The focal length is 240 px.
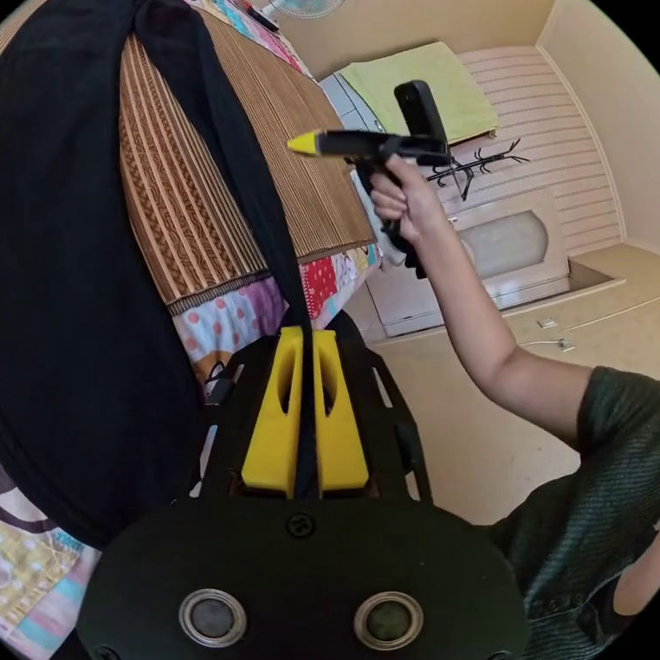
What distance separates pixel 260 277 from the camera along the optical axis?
0.310 metres

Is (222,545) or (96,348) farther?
(96,348)

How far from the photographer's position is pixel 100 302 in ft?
0.439

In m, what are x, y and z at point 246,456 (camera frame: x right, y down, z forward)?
(-0.024, 0.037, 0.064)

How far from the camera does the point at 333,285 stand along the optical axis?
1.741ft

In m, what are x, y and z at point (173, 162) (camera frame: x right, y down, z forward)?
(-0.187, -0.207, 0.220)

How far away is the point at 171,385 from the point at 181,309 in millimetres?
74

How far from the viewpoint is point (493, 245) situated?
7.153 ft

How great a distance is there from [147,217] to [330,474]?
0.270 metres

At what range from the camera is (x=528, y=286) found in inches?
85.59

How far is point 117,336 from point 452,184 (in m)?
2.743

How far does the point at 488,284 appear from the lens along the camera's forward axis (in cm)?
233.5

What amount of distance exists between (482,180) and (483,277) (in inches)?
40.02

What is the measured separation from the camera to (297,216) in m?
0.441

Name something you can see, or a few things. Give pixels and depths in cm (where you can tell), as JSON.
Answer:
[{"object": "pants", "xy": [48, 257]}, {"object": "patchwork quilt", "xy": [239, 318], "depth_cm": 27.4}]

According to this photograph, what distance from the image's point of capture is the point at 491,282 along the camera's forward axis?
2.325m

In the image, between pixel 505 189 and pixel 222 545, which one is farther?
pixel 505 189

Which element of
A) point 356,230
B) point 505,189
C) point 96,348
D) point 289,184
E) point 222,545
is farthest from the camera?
point 505,189
